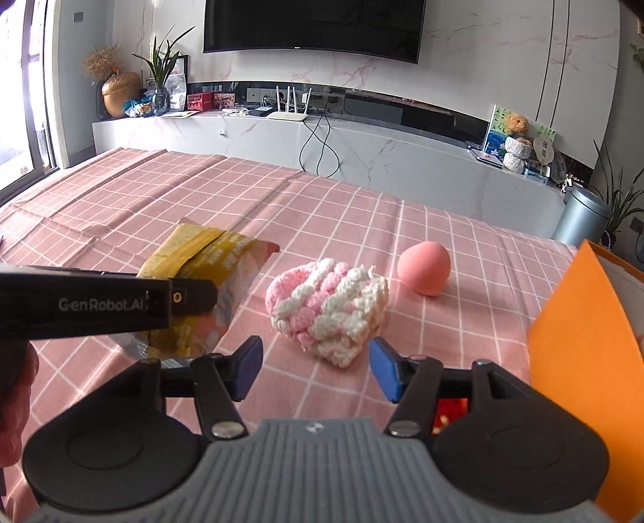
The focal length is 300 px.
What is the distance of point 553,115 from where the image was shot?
1.067 metres

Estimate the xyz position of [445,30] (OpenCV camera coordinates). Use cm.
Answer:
(63.1, -119.1, 104.2)

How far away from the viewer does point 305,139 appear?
1398mm

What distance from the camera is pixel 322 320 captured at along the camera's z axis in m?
0.208

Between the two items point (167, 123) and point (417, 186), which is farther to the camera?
point (167, 123)

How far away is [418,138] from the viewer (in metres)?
1.348

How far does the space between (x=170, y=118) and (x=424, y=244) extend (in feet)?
6.032

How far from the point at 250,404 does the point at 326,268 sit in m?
0.127

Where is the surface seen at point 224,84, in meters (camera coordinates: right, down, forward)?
(-0.587, -1.170, 1.578)

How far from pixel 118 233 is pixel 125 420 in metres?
0.355

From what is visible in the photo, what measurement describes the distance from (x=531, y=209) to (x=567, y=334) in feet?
4.571

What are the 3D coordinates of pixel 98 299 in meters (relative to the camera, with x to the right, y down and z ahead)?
(-0.073, 0.009, 0.081)

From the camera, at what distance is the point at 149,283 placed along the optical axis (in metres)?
0.103

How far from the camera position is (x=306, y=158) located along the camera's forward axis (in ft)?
4.778

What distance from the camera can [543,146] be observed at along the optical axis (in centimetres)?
113.8

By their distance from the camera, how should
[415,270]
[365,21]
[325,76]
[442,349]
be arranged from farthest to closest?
[325,76]
[365,21]
[415,270]
[442,349]

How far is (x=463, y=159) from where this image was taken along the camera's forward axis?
120.7 centimetres

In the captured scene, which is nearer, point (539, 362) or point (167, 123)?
point (539, 362)

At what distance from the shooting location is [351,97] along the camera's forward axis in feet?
4.717

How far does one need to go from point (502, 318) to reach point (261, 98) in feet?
5.783

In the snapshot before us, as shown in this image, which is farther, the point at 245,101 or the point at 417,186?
the point at 245,101

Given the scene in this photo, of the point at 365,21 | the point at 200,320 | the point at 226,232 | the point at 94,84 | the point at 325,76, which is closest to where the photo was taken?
the point at 200,320

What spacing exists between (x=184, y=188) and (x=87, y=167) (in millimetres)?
356
